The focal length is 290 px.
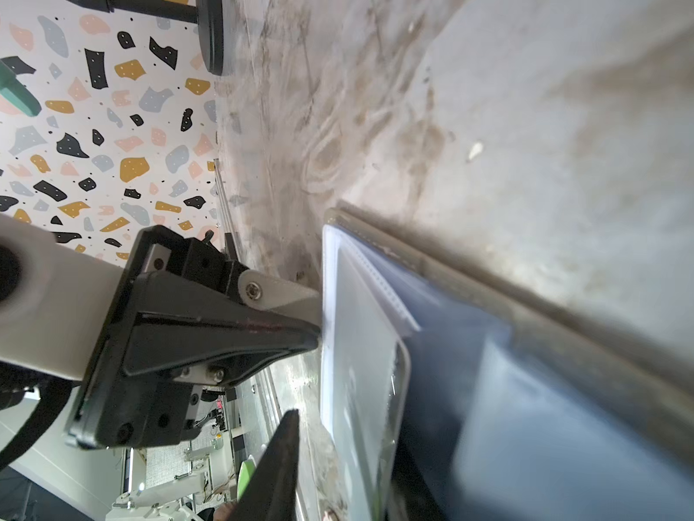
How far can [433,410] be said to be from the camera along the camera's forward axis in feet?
0.222

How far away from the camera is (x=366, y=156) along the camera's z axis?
3.78 inches

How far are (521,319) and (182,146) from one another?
66.1 centimetres

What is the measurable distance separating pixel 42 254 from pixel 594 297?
0.146 m

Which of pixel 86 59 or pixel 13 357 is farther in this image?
pixel 86 59

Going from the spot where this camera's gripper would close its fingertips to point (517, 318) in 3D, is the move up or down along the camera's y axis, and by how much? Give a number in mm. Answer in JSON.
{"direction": "up", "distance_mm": 40}

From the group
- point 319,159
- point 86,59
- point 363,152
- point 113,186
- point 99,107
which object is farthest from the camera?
point 113,186

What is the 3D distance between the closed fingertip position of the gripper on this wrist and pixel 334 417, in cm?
2.7

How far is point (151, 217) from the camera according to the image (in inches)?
24.73

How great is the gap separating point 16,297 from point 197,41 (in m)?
0.542

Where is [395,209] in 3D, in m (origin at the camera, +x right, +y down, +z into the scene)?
(0.014, -0.014, 0.086)

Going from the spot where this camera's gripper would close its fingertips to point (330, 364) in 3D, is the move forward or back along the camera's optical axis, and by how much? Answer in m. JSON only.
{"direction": "forward", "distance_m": 0.025}

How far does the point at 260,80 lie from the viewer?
203 millimetres

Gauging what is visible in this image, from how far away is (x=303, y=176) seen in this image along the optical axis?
14.9cm

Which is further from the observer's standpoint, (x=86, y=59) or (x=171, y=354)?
(x=86, y=59)

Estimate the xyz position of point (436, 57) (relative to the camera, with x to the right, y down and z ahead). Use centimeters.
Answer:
(2.0, -4.3, 6.6)

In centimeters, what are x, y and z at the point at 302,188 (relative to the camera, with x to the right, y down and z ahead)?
(-2.4, -3.6, 15.4)

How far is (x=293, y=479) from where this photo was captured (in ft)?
0.281

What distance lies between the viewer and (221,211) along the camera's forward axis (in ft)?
1.878

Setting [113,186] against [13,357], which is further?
[113,186]

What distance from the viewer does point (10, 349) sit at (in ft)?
0.315

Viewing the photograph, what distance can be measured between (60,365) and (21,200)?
643 millimetres

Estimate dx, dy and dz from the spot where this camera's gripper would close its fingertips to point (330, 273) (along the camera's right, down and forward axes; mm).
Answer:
(-3, -45, 17)

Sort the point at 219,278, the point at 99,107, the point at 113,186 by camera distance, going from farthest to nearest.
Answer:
1. the point at 113,186
2. the point at 99,107
3. the point at 219,278

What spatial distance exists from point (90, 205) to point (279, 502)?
0.723 meters

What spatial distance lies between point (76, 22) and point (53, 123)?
156mm

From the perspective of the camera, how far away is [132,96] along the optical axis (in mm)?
483
